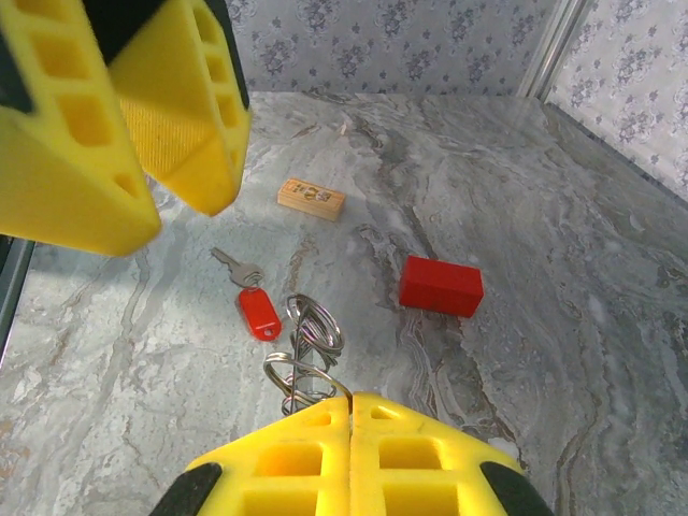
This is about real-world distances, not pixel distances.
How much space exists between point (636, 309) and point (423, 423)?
15.35 inches

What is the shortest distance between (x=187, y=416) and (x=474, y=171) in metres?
0.414

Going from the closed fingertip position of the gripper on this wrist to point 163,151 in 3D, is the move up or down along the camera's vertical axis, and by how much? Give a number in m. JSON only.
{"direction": "up", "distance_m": 0.069}

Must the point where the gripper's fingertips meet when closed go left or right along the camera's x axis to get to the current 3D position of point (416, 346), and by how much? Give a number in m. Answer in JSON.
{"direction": "right", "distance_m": 0.052}

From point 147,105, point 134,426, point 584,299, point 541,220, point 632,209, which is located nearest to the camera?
point 147,105

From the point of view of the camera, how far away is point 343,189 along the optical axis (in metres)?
0.443

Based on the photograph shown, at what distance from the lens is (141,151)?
5.27 inches

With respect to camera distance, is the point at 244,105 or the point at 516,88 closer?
the point at 244,105

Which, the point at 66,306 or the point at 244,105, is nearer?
the point at 244,105

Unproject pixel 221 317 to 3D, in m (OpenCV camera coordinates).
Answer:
(-0.090, 0.043, 0.304)

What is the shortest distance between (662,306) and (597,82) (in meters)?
0.438

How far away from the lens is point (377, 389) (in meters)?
0.281

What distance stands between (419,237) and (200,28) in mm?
305

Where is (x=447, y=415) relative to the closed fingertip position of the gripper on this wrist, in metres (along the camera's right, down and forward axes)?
(0.066, 0.068, 0.182)

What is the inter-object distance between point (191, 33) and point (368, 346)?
23.4 cm

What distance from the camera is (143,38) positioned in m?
0.122

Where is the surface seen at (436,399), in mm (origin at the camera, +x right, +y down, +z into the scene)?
(62, 95, 282)

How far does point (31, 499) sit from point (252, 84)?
0.558 metres

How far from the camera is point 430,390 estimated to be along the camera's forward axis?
286mm

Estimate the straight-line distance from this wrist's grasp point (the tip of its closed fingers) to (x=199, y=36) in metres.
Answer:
0.113

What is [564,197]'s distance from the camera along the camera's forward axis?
0.500 metres

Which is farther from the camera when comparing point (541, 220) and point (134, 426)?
point (541, 220)

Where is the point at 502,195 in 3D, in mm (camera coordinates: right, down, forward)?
(181, -73, 483)

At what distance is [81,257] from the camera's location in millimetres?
325

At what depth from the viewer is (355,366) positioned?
11.49 inches

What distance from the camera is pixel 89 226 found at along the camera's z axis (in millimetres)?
88

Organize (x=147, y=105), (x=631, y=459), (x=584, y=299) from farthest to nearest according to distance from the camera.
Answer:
(x=584, y=299), (x=631, y=459), (x=147, y=105)
